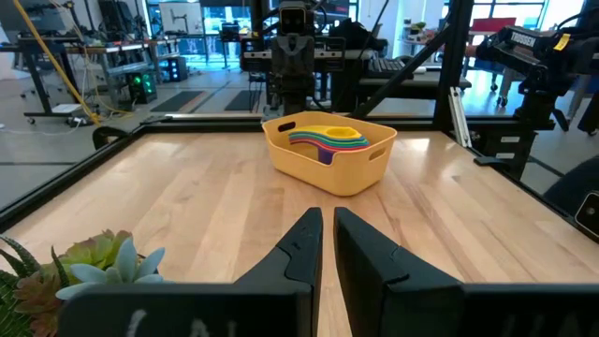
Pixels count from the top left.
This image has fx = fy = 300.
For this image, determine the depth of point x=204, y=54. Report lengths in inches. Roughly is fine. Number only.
207
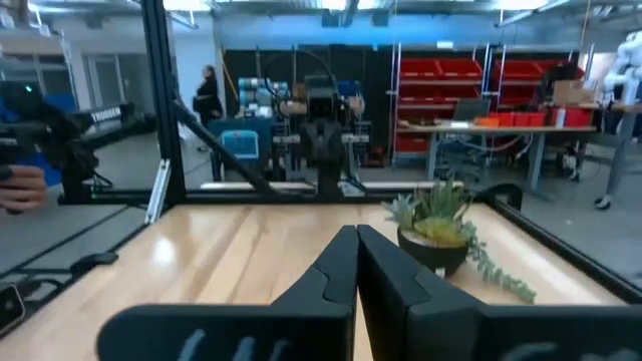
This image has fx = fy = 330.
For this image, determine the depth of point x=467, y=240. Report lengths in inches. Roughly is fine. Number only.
17
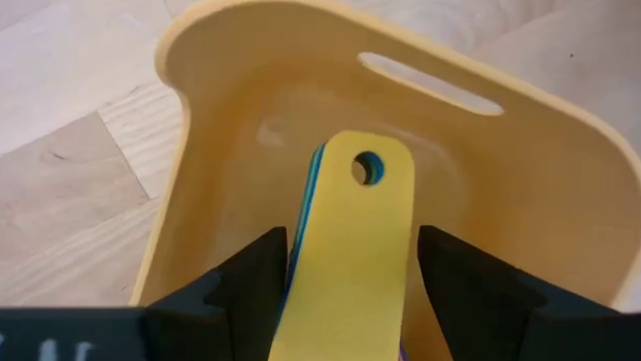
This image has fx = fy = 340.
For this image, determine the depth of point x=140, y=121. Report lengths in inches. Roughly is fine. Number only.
6
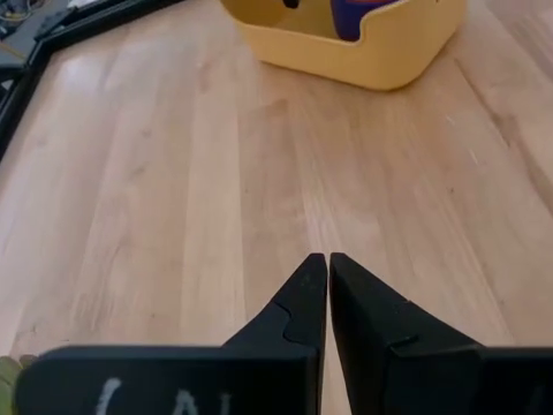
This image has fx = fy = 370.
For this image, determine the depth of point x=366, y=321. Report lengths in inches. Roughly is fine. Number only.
3
